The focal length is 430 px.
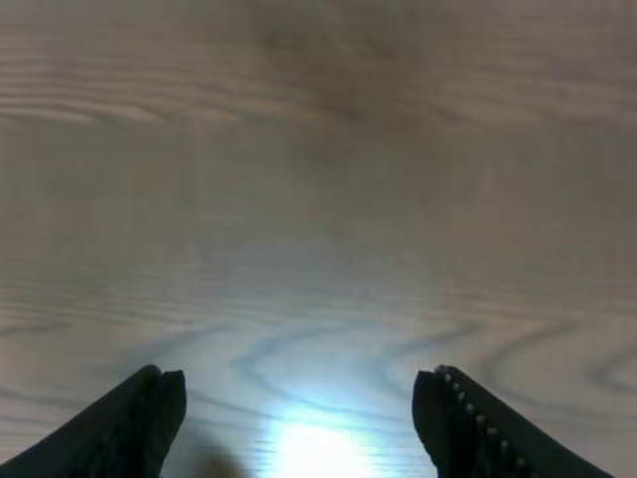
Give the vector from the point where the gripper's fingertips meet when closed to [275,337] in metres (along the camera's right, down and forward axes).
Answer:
(-0.033, 0.051, 0.276)

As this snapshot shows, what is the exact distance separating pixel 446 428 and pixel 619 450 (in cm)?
39.4

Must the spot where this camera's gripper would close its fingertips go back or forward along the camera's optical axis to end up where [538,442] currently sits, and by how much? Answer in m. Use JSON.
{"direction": "back", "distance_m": 0.031}

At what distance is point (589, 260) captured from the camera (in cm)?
38.5

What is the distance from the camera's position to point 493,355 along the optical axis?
0.377 metres

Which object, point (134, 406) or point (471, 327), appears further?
point (471, 327)

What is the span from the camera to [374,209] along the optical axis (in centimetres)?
38.1

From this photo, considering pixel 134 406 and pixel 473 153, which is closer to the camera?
pixel 134 406

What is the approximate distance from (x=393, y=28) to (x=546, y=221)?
219 millimetres

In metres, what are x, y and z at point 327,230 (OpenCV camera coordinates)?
(0.007, -0.008, 0.378)

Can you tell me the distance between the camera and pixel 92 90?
37.9cm

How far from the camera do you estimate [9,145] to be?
1.225 ft

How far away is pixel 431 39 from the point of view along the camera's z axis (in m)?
0.392

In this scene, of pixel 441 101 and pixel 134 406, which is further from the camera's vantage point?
pixel 441 101

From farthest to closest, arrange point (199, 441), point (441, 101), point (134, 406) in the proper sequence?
1. point (441, 101)
2. point (199, 441)
3. point (134, 406)

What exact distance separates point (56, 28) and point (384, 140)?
31.6cm

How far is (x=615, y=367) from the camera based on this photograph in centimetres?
37.9

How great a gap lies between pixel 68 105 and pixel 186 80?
0.358ft

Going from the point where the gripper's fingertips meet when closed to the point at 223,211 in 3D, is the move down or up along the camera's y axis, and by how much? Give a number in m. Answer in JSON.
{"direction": "up", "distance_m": 0.058}

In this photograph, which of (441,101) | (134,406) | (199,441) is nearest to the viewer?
(134,406)

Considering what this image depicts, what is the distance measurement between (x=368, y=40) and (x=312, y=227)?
177 mm

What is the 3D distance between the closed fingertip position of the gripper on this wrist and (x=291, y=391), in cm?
29.2

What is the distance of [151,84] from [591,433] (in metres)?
0.490

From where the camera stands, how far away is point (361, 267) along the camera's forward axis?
37.8cm

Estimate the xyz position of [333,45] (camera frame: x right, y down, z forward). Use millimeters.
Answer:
(13, -174, 389)

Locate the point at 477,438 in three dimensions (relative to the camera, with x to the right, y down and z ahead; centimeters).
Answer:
(2.8, 3.5, 7.6)

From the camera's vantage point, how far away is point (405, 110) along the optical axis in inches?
15.25
